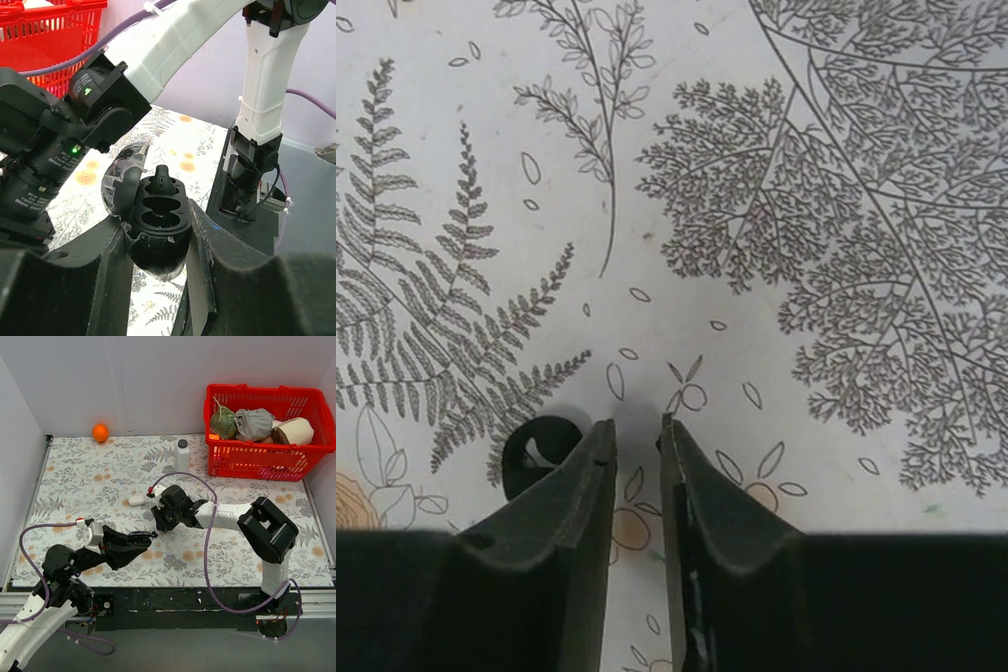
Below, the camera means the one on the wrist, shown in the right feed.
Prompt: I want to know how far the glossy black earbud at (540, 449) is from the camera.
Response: 15.8 centimetres.

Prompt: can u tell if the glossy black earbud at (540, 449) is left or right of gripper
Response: Left.

